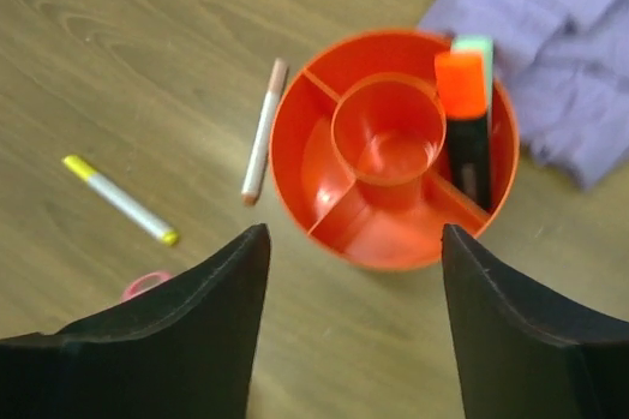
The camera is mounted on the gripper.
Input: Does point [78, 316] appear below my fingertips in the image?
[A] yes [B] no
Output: A
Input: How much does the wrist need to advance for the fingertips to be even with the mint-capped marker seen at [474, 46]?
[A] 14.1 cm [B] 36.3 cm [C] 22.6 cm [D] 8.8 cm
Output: A
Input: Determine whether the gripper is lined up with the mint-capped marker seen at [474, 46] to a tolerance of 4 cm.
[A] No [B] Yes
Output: A
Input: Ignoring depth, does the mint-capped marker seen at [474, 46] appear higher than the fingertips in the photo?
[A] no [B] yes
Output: B
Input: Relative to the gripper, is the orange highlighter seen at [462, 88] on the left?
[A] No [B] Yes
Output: A
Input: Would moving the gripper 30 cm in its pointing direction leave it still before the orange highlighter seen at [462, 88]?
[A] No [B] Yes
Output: A
